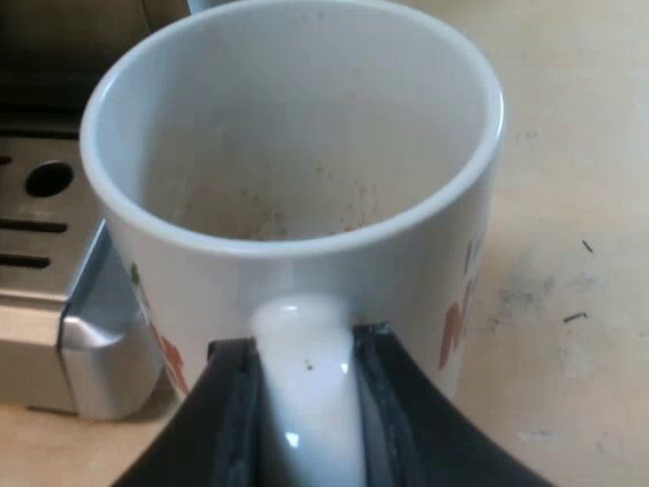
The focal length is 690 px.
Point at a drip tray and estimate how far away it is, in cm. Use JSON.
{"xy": [33, 322], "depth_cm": 23.5}
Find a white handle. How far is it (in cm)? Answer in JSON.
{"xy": [311, 440], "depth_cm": 9.7}
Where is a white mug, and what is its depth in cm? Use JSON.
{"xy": [289, 150], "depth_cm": 18.5}
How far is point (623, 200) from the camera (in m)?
0.313
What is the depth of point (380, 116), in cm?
17.2
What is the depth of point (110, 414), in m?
0.255
